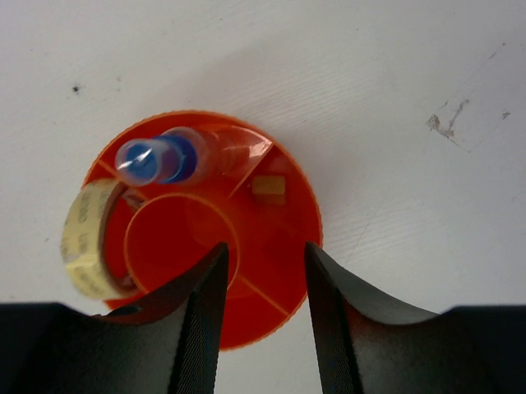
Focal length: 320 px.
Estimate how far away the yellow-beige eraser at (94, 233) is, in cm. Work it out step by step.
Real size ≈ 6.4 cm
Opposite edges: (89, 184), (102, 299)
Size in the image = √((102 - 89)² + (299 - 184)²) = 116 px
Depth = focal length · real size / size in the image = 320 · 6.4 / 116 = 17.7 cm
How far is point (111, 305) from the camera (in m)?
0.195
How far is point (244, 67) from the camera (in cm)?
26.3
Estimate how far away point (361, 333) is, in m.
0.060
